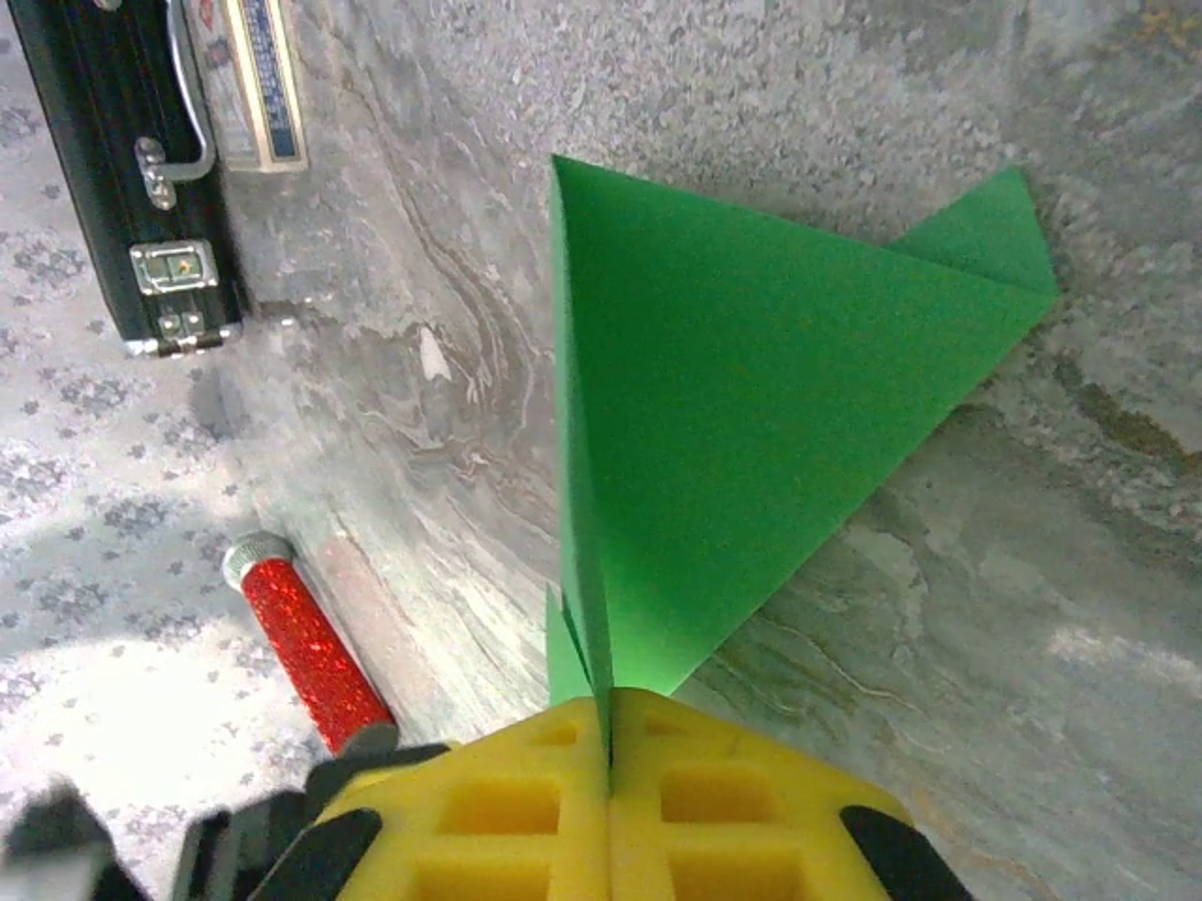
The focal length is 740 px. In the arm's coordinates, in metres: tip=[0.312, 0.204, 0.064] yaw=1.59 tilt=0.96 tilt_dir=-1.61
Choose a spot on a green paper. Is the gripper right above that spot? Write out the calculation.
Green paper: pixel (752, 423)
Going straight down, the gripper lands at: (859, 595)
Offset right in the image ~ -0.010 m
Offset up in the image ~ 0.031 m
Image right, in the arm's axes = (cos(yaw), sin(yaw)) = (cos(1.59), sin(1.59)) = (-0.019, 1.000)
Image up, in the arm's axes = (-sin(yaw), cos(yaw)) = (-1.000, -0.019)
Move = offset right * image right + offset up * image up = -0.010 * (-0.019, 1.000) + 0.031 * (-1.000, -0.019) = (-0.031, -0.011) m
Target = tip + move = (0.312, 0.204) + (-0.031, -0.011) = (0.281, 0.193) m
Length of the move = sqrt((-0.031)**2 + (-0.011)**2) = 0.033 m
Lined up (within 0.02 m)? 0.033 >= 0.02, so no
